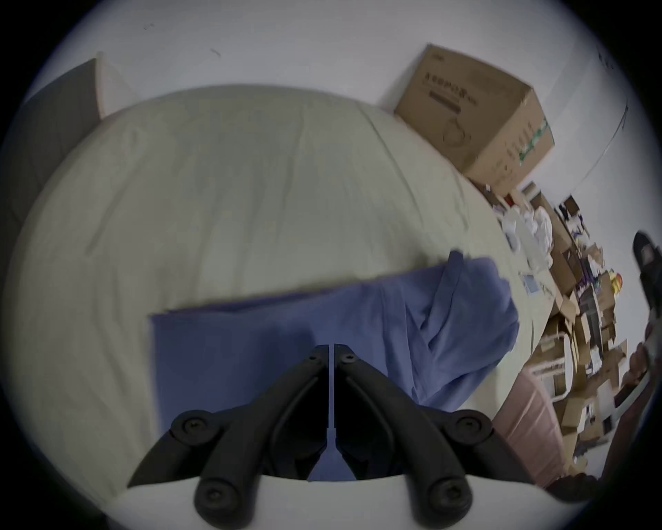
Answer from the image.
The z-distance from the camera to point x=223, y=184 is 21.2 cm.
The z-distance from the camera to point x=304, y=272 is 18.6 cm.
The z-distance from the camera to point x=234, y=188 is 21.3 cm.
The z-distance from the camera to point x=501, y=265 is 34.4 cm.
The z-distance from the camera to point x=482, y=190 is 59.9 cm.
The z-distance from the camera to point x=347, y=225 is 23.6 cm.
